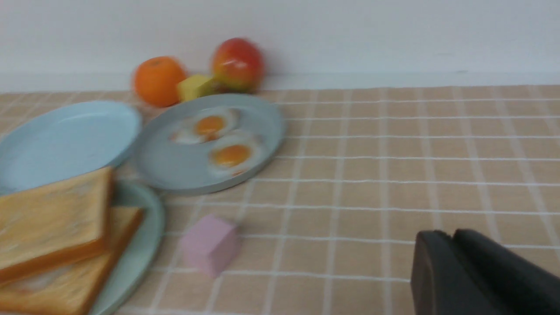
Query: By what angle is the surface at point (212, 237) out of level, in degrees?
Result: 1
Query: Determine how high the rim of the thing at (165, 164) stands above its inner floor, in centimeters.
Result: 1.5
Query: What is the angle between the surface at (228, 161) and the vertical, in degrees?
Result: 84
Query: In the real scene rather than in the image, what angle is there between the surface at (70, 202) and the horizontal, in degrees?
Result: 3
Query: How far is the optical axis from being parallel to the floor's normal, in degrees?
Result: 51
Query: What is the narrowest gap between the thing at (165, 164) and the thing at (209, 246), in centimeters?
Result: 6.2
